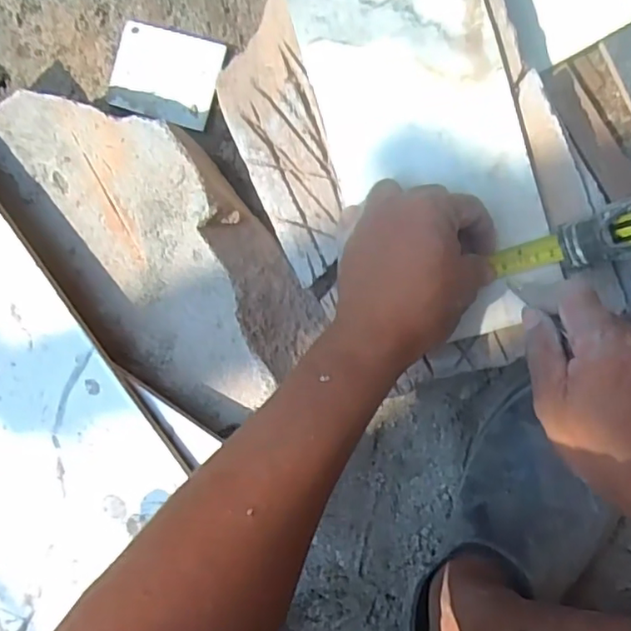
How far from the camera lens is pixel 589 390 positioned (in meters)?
0.305

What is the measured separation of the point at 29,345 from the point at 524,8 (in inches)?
16.98

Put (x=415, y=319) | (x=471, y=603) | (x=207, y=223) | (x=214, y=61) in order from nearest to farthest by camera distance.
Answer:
(x=415, y=319), (x=471, y=603), (x=207, y=223), (x=214, y=61)

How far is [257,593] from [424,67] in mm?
322

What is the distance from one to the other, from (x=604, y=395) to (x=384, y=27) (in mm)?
263

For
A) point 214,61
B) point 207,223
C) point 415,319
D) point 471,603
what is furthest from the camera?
point 214,61

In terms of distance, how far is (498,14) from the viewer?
1.250ft

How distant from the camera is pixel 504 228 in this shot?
1.247 ft

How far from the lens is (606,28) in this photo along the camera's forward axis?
1.370ft

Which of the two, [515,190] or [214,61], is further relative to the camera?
[214,61]

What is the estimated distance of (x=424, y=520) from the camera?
496mm

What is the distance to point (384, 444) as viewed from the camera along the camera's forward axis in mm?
496

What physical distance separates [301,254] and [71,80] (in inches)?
11.03

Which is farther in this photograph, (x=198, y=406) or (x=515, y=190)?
(x=198, y=406)

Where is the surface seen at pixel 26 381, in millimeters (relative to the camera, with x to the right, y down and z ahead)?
(-208, 47, 422)

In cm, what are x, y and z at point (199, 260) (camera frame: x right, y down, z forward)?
(-8.3, -3.9, 41.8)

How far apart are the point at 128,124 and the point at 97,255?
3.82 inches

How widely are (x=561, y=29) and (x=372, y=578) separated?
0.455m

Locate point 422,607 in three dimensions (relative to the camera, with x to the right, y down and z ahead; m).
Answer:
(0.078, 0.213, 0.430)

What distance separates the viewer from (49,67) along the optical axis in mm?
517

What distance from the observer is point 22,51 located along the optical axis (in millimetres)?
521

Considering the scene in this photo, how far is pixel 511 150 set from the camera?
1.238 ft

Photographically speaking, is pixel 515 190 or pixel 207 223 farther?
pixel 207 223
